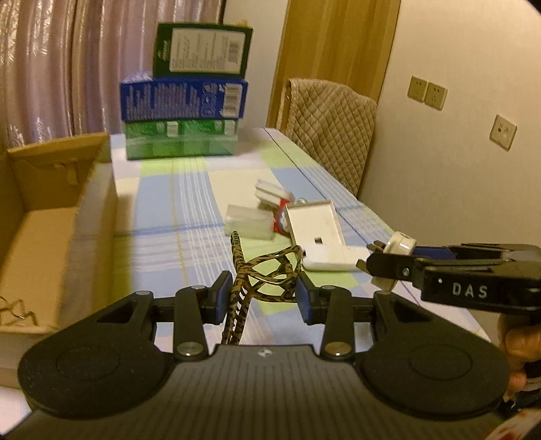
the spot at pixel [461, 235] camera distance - 0.69 meters.
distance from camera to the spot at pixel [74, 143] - 0.30 meters.
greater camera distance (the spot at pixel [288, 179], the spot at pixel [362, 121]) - The spot at pixel [362, 121].
